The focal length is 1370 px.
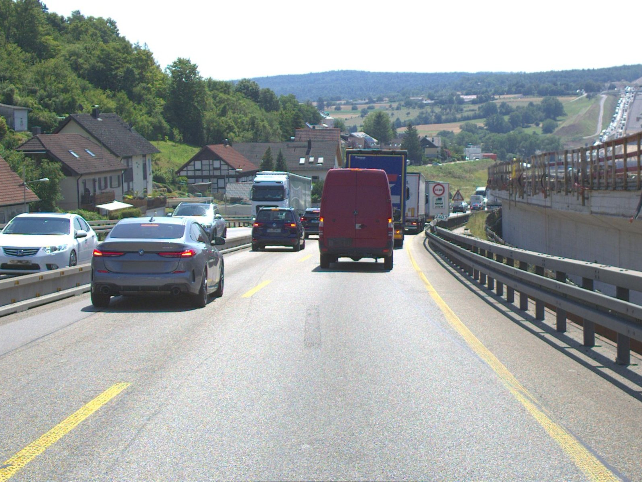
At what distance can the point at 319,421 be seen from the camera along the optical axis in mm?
10024

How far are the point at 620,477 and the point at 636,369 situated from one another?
597 cm

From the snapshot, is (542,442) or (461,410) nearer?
(542,442)

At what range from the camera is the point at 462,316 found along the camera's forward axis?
66.7ft

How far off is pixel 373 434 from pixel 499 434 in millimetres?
903

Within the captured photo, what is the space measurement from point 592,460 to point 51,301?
14.3 m

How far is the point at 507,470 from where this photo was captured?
8339 millimetres

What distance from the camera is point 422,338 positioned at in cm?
1685

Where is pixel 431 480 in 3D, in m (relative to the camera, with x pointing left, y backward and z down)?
(-0.64, -7.99, 1.38)

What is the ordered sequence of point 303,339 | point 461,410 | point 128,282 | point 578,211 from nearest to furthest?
point 461,410 → point 303,339 → point 128,282 → point 578,211

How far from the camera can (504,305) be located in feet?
77.4

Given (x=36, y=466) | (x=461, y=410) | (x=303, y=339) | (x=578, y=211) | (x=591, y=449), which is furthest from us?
(x=578, y=211)

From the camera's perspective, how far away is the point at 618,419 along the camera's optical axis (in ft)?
34.1

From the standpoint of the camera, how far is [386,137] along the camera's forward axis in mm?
57364

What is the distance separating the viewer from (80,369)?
13212 mm

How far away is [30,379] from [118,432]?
3.15 metres

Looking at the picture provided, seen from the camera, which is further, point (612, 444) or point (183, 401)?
point (183, 401)

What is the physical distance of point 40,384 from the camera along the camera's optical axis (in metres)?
12.1

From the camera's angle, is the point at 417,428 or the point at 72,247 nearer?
the point at 417,428

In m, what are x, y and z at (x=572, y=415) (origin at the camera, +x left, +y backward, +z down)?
(-1.94, -10.59, 1.34)

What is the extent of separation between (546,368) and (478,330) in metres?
4.34

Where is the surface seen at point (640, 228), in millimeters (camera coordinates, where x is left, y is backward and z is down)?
(-10363, -44604, -403)

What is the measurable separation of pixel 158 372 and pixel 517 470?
17.9 ft
